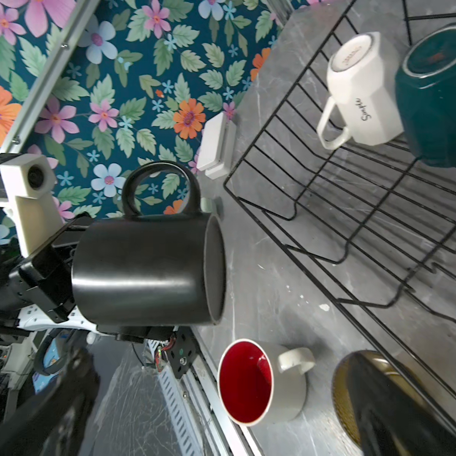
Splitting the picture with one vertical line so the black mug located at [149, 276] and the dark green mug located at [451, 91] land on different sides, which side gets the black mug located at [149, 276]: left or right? left
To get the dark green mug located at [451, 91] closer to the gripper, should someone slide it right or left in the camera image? left
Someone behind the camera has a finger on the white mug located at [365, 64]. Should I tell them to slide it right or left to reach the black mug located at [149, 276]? left
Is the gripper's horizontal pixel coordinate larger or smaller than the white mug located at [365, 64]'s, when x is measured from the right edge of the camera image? larger
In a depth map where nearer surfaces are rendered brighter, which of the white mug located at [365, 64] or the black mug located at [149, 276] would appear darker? the white mug
